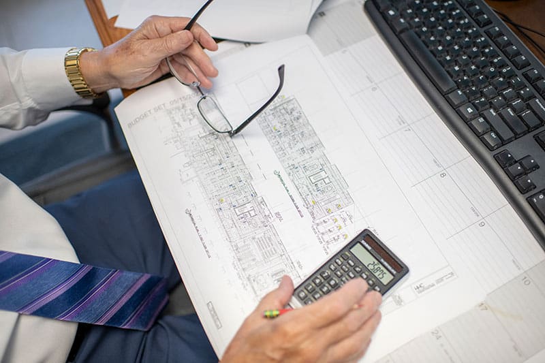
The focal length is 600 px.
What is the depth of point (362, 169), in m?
0.728
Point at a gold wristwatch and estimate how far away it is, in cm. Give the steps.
Position in the image: (77, 72)
Edge pixels: (71, 48), (84, 97)
Span in pixels = sqrt((84 - 71)^2 + (97 - 48)^2) = 51 px
Real span: about 6.8 cm
Depth = focal length * real span / span in pixels = 600 * 6.8 / 51 = 80.0 cm
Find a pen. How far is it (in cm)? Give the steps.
Position in the image: (285, 310)
Edge pixels: (263, 314), (362, 305)
Span in pixels = sqrt((362 - 263)^2 + (314 - 305)^2) = 99 px
Real span: about 10.6 cm
Depth = focal length * real span / span in pixels = 600 * 10.6 / 99 = 64.2 cm
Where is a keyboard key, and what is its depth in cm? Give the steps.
Position in the image: (428, 62)
Edge pixels: (403, 32), (451, 90)
Span in pixels = sqrt((451 - 403)^2 + (90 - 32)^2) = 75 px
Real span: about 9.5 cm
Depth = focal length * real span / span in pixels = 600 * 9.5 / 75 = 76.0 cm
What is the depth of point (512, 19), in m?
0.806
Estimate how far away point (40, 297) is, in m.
0.701
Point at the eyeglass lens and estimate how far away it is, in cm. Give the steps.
Position in the image: (213, 114)
Edge pixels: (200, 99), (227, 132)
Span in pixels = sqrt((227 - 200)^2 + (132 - 99)^2) = 43 px
Real span: about 5.5 cm
Depth = focal length * real span / span in pixels = 600 * 5.5 / 43 = 76.7 cm
